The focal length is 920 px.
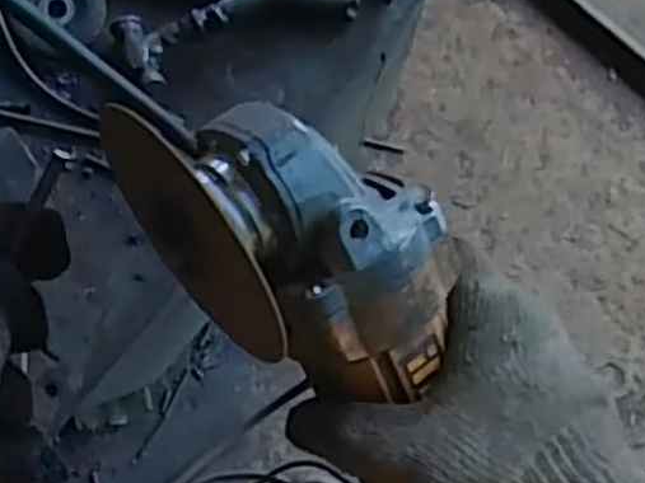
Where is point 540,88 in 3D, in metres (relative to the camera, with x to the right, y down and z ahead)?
(0.284, -0.198, 1.247)

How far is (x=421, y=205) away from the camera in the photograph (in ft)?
1.10

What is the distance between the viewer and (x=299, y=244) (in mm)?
316

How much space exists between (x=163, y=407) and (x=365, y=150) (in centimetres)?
43.1

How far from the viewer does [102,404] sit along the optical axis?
1.18m

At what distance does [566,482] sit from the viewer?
1.075ft

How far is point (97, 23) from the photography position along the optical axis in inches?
28.39

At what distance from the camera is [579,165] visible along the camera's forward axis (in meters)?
1.24

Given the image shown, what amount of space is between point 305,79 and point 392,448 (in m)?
0.44

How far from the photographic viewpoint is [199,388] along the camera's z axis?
118.4 centimetres

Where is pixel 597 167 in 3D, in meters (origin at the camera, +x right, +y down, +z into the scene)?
(0.358, -0.094, 1.237)

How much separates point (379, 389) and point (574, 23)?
1023mm

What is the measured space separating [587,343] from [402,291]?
0.97 metres

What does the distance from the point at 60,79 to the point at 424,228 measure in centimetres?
47.5

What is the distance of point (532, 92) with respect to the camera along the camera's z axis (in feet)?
4.10

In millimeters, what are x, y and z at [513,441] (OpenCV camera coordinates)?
(68, 73, 330)

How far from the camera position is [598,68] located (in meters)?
1.25
